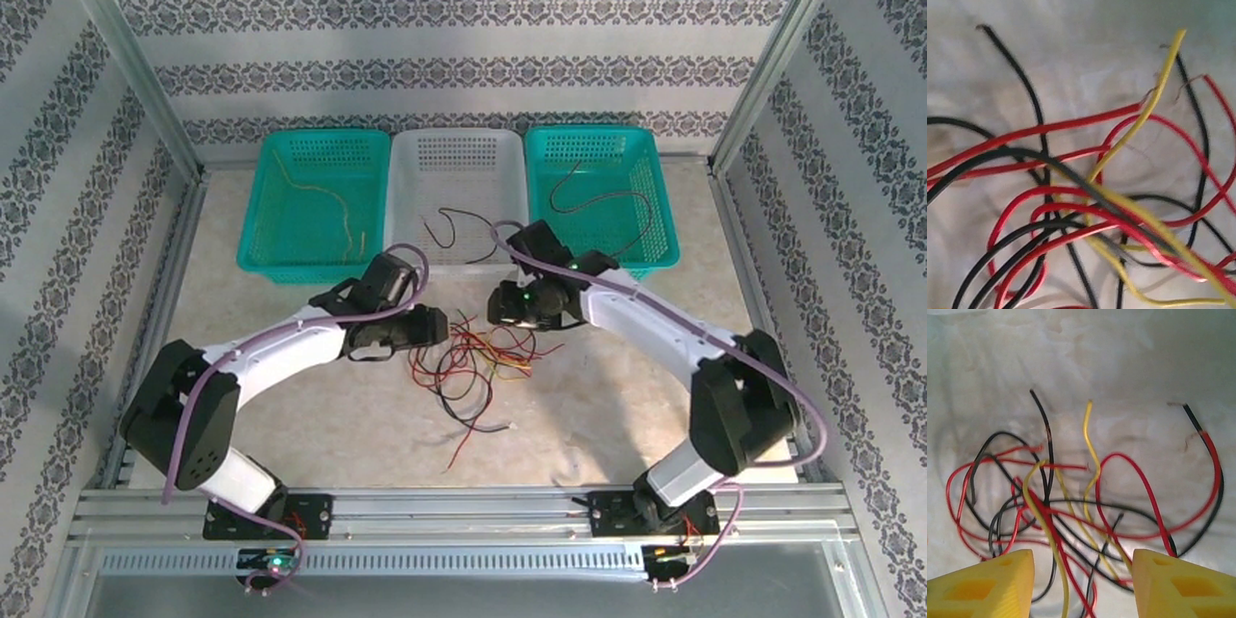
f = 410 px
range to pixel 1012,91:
0.18 meters
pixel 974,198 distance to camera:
0.17 meters
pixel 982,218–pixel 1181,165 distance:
0.13 meters
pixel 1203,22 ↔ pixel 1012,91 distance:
0.14 meters
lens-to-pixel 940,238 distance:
0.16 meters
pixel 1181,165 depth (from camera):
0.25 meters
